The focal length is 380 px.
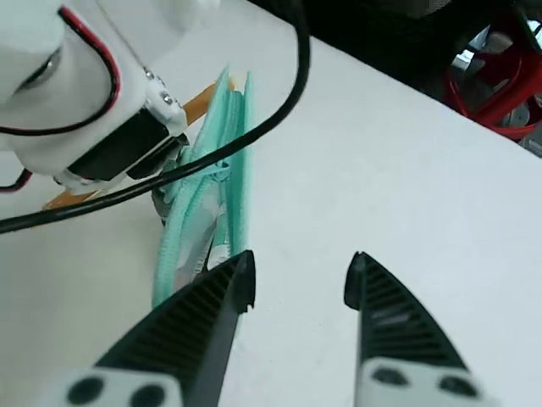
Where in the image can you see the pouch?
(212, 178)

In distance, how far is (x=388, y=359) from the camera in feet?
0.268

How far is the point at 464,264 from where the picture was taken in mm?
402

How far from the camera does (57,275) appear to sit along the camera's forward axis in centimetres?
32.5

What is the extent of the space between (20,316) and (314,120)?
0.330m

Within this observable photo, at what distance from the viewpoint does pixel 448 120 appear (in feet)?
1.520

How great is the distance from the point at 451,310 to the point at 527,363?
0.093 m

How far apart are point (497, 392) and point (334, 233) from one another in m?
0.214

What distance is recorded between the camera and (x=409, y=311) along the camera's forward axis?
3.93 inches

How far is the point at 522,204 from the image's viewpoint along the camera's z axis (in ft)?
1.453

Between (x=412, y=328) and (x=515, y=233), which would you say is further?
(x=515, y=233)

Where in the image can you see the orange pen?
(201, 99)

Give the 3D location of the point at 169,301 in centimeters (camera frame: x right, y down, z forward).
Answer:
(-2.6, 2.9, 10.6)

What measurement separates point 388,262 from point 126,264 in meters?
0.250

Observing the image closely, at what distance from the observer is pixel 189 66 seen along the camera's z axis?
0.421m

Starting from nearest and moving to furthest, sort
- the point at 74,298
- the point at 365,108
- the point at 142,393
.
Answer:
the point at 142,393
the point at 74,298
the point at 365,108

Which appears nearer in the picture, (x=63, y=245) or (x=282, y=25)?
(x=63, y=245)

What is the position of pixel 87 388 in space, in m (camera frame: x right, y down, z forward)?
(-0.034, 0.036, 0.073)

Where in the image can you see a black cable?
[292, 102]

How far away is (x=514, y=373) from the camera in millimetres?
376
